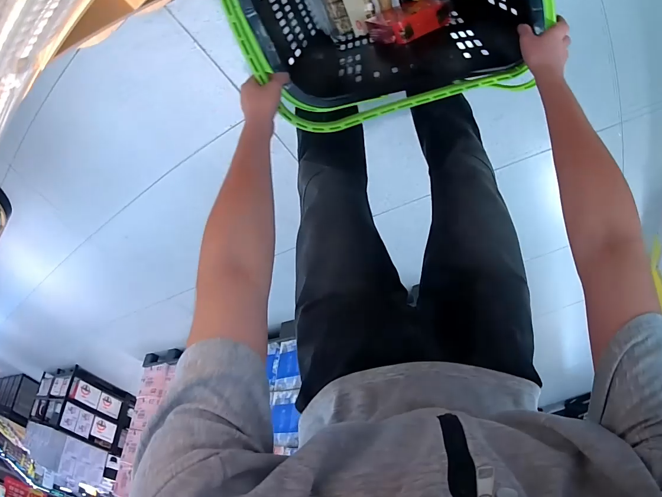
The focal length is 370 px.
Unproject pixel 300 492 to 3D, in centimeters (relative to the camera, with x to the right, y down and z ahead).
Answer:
(-1.7, 15.0, 18.8)

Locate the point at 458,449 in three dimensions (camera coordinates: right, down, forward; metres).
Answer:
(0.089, 0.137, 0.211)

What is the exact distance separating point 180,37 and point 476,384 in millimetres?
1122

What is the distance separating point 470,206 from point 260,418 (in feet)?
1.553

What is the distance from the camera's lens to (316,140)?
0.768 meters

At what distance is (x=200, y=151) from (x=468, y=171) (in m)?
0.983

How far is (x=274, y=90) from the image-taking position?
498mm

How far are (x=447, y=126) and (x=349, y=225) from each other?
295 millimetres

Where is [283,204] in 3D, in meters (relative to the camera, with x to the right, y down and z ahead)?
(-0.156, -0.146, 1.193)

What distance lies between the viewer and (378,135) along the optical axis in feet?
3.663

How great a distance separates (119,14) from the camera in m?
0.511

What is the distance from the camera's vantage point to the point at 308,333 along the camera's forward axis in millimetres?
527

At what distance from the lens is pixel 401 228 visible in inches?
52.96

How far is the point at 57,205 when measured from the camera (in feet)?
4.644

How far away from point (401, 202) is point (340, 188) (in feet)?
2.166

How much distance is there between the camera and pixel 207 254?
356 mm

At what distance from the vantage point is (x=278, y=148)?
1.169m
